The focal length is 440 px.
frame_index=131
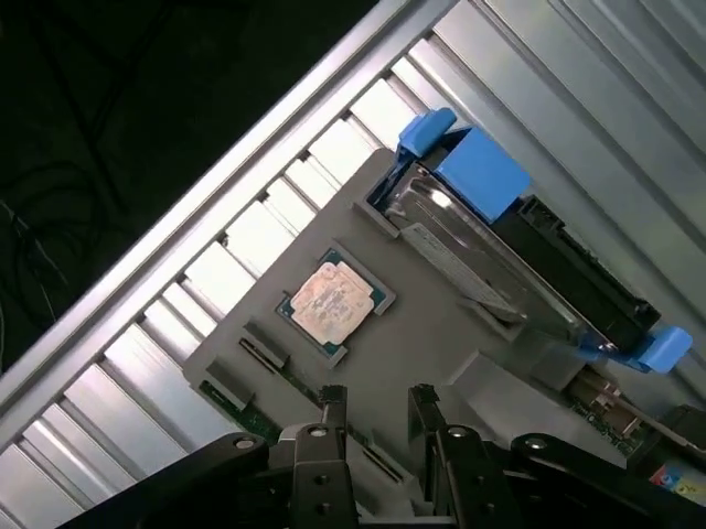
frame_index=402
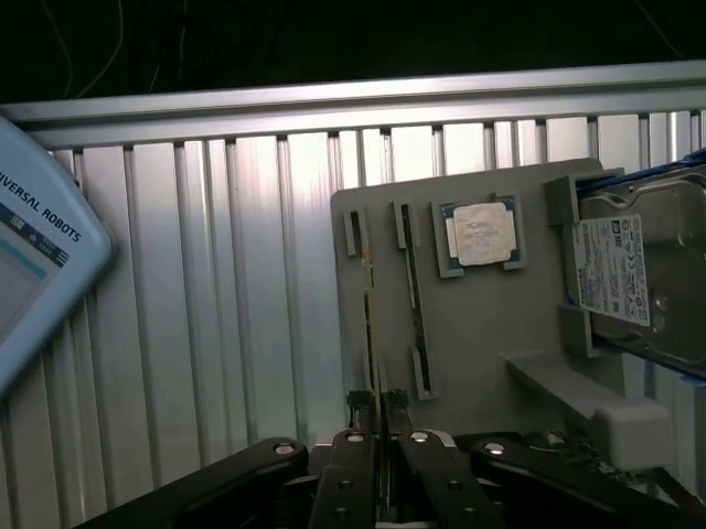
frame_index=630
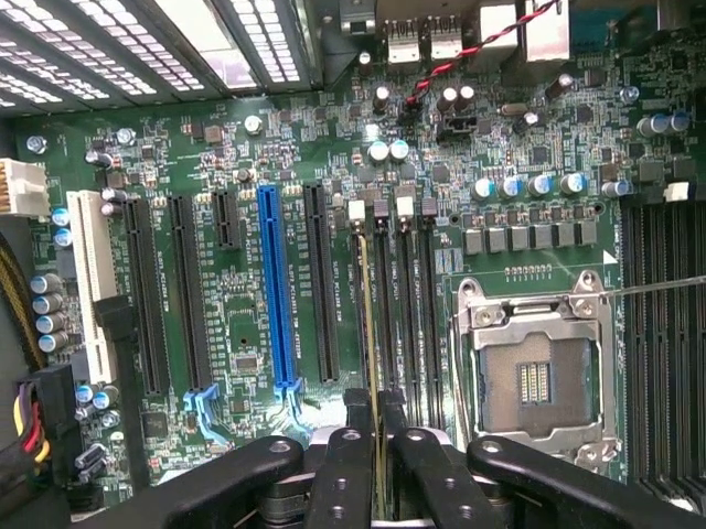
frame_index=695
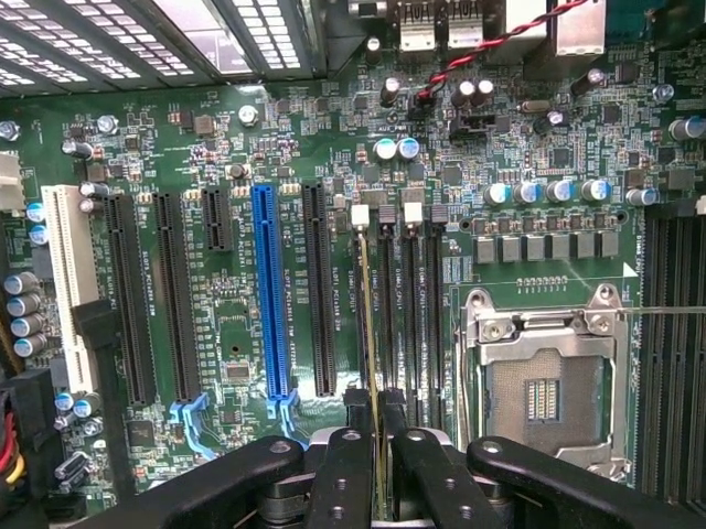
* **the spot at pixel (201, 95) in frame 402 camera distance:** 32.9 cm
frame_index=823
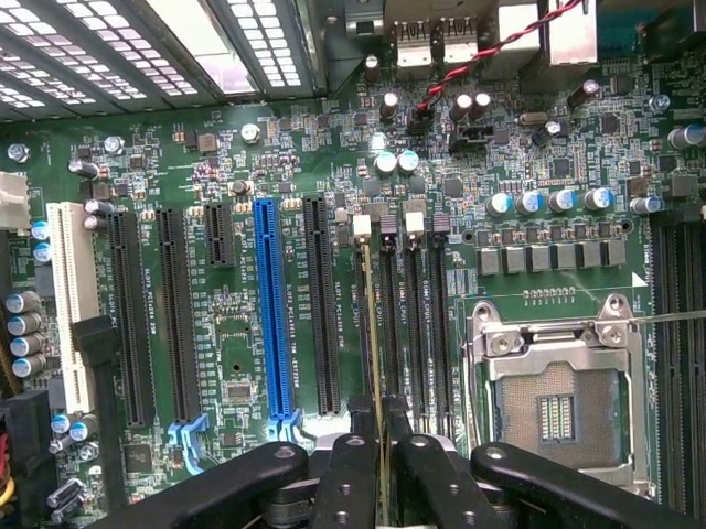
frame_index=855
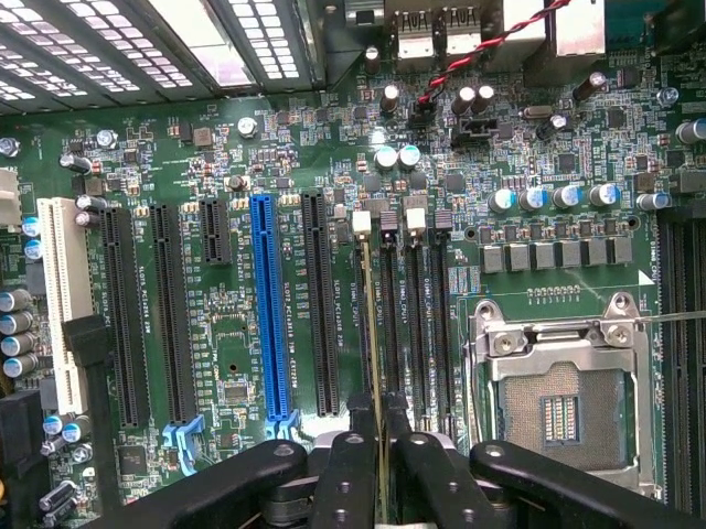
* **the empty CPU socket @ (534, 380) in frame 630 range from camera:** 20.4 cm
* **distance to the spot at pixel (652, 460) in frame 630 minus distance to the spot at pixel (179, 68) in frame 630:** 4.3 cm
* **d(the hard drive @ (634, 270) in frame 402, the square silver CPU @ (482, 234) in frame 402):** 10.0 cm
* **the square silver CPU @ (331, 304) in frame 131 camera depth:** 27.7 cm
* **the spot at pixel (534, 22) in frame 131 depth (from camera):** 29.5 cm
